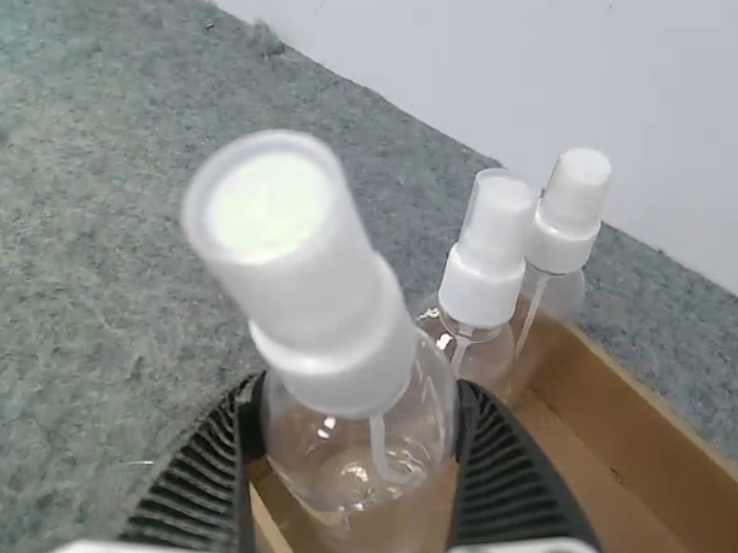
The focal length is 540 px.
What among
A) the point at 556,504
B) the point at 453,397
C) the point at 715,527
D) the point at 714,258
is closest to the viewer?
the point at 556,504

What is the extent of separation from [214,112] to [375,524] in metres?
0.356

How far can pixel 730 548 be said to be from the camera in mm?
231

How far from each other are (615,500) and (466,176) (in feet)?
0.795

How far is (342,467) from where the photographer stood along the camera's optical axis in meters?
0.112

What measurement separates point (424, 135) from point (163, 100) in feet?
0.653

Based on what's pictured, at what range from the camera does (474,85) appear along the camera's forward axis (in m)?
0.402

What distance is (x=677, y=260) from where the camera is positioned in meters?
0.363

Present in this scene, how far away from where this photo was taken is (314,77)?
1.508 ft

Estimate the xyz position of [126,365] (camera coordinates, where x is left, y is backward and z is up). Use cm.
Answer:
(11.7, -26.6, -4.3)

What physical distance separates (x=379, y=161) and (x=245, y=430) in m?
0.321

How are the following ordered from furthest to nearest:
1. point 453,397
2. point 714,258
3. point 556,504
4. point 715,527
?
point 714,258 → point 715,527 → point 453,397 → point 556,504

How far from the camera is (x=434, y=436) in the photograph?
11.4 cm

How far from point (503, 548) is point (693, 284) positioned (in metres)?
0.315

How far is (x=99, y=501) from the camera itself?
0.729 feet

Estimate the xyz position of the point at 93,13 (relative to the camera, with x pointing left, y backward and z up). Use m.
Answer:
(0.231, -0.465, 0.221)

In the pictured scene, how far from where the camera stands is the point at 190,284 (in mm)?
298

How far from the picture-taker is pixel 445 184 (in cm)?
40.2

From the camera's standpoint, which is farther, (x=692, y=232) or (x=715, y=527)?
(x=692, y=232)

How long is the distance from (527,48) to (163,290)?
275 millimetres

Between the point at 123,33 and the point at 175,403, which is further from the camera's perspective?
the point at 123,33

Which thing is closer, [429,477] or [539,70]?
[429,477]

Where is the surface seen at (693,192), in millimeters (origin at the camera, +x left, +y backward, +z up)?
(-204, -338, 53)
